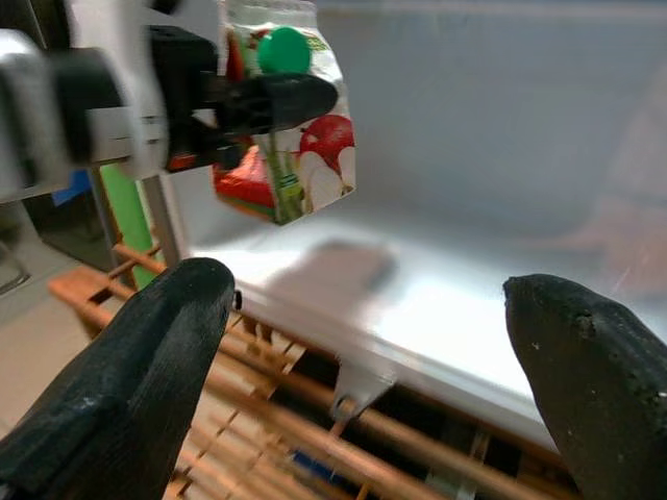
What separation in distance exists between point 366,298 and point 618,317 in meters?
0.23

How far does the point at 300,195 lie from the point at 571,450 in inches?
7.59

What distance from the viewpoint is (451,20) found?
0.33m

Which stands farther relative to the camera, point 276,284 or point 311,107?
point 276,284

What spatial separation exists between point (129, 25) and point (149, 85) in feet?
0.07

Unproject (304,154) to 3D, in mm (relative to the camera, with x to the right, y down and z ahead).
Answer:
(-17, -52, 241)

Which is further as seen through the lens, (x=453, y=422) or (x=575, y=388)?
(x=453, y=422)

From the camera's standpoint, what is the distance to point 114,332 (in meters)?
0.07

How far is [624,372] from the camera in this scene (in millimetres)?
62

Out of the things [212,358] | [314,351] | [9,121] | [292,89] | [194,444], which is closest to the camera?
[212,358]

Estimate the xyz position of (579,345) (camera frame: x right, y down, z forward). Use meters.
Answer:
(0.042, 0.017, 0.072)

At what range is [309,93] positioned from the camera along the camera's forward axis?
22.1cm

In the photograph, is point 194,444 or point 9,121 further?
point 194,444

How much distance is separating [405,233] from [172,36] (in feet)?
0.81

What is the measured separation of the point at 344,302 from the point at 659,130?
26.0cm

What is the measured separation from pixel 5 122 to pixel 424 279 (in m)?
0.26

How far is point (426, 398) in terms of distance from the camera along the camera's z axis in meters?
0.28

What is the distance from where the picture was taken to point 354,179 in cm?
27.6

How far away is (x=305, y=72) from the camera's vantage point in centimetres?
22.9

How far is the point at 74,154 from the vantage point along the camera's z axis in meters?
0.15

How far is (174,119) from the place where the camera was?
0.18 meters

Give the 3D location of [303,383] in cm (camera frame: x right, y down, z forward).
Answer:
(-2.1, 9.6, 29.1)

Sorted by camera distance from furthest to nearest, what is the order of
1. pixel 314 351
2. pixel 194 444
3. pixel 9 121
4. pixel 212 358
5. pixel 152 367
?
pixel 194 444 → pixel 314 351 → pixel 9 121 → pixel 212 358 → pixel 152 367
